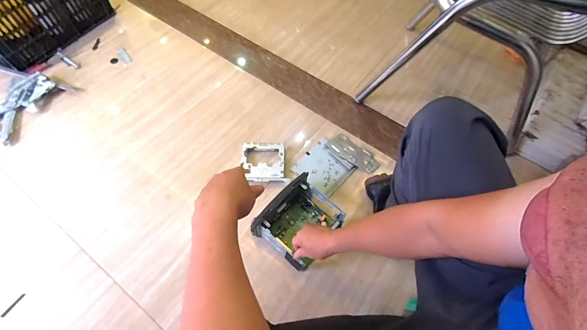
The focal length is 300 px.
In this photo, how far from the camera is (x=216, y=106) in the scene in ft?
3.70

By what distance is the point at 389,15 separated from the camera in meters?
1.52

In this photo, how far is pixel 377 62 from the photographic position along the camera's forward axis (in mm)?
1270

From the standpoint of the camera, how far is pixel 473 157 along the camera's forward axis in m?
0.48

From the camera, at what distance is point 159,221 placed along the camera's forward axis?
876 mm

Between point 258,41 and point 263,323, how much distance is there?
1.29m

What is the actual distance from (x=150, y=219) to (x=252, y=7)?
1154 mm

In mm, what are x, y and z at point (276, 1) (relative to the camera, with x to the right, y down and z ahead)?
(-87, -820, 1497)

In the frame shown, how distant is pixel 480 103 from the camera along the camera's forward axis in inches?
48.37

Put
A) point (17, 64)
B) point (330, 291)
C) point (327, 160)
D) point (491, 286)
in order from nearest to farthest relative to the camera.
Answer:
1. point (491, 286)
2. point (330, 291)
3. point (327, 160)
4. point (17, 64)

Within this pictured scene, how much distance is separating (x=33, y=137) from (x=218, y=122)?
0.61 meters

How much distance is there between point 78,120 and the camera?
1027mm

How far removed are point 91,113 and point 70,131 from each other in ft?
0.29

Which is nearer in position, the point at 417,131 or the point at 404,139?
the point at 417,131

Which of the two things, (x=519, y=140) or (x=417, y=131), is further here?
(x=519, y=140)

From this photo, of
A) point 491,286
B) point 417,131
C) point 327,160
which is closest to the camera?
point 491,286

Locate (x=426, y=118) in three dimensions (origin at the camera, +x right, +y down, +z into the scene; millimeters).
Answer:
(222, -77, 500)

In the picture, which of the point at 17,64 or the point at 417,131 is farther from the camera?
the point at 17,64

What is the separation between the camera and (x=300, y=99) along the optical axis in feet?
3.74

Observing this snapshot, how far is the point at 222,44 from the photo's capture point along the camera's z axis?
1.27m

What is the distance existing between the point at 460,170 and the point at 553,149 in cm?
80.7

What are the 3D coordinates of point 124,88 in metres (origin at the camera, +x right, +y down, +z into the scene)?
(-0.635, -0.287, 1.123)

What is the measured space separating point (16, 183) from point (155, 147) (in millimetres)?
421
